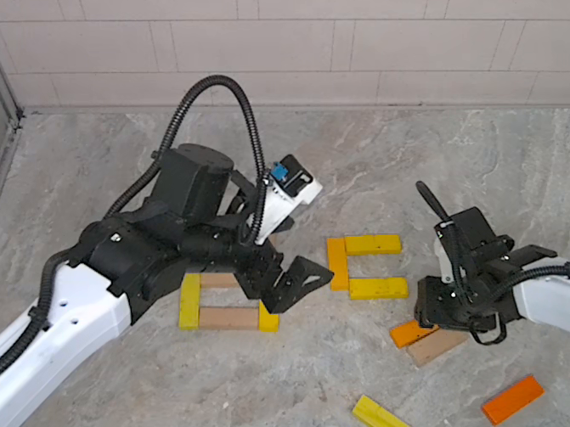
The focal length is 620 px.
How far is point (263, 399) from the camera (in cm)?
87.6
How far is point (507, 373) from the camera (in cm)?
90.0
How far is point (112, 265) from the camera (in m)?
0.520
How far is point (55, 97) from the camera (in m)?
1.228
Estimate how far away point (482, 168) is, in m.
1.151
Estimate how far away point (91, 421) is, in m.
0.851
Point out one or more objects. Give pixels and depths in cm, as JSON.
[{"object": "natural wood block", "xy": [213, 317], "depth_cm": 94.3}]
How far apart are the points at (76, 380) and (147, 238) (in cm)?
45.0
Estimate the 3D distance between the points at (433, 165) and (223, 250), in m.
0.626
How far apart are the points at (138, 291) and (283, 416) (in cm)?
43.3
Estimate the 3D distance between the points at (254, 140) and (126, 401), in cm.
46.9
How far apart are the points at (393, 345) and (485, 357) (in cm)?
13.5
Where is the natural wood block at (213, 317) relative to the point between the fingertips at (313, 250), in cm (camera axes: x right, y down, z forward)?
-14.0, 13.2, 21.3
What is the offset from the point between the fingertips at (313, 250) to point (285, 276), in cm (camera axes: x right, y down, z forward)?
-3.3, 1.3, -9.1
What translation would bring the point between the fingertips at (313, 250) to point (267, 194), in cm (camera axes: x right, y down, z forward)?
-5.1, -7.1, -10.6
